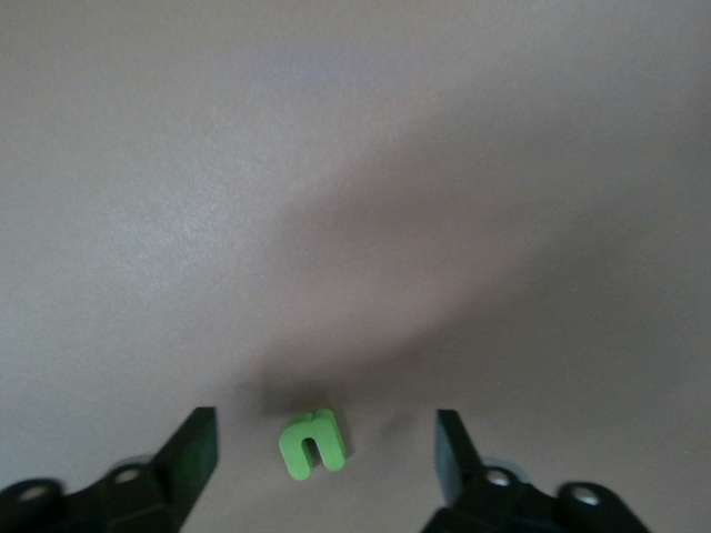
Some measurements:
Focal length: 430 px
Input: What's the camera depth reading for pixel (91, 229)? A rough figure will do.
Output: 7 in.
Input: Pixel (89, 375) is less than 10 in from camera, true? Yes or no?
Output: Yes.
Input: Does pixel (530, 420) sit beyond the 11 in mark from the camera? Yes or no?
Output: No.
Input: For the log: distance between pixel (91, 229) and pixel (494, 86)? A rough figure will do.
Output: 6 in.
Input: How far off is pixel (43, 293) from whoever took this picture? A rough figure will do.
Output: 7 in.
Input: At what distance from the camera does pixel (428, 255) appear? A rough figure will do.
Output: 6 in.
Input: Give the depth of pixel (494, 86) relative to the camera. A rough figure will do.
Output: 6 in.
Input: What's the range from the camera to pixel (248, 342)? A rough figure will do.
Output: 7 in.
